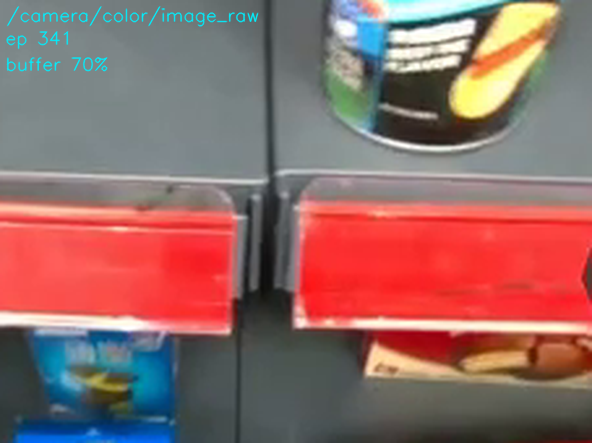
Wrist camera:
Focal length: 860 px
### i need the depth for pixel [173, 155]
256 millimeters

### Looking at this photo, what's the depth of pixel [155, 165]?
253 millimeters

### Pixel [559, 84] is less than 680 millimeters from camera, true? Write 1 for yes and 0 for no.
1

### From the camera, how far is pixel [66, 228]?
242 millimeters

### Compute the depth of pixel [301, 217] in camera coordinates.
248 millimeters

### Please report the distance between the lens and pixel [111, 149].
256 millimeters

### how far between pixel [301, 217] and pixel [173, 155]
43 millimeters

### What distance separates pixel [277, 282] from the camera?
262 millimeters

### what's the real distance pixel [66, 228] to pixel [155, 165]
32 millimeters

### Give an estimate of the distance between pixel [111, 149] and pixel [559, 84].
144 millimeters

